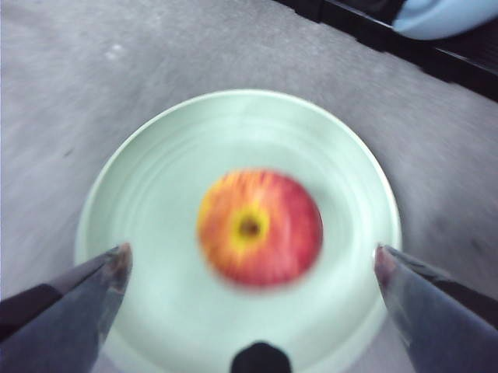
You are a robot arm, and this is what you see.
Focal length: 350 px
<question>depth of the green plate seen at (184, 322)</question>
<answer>I'd estimate 224 mm.</answer>
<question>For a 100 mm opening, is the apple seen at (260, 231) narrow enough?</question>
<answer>yes</answer>
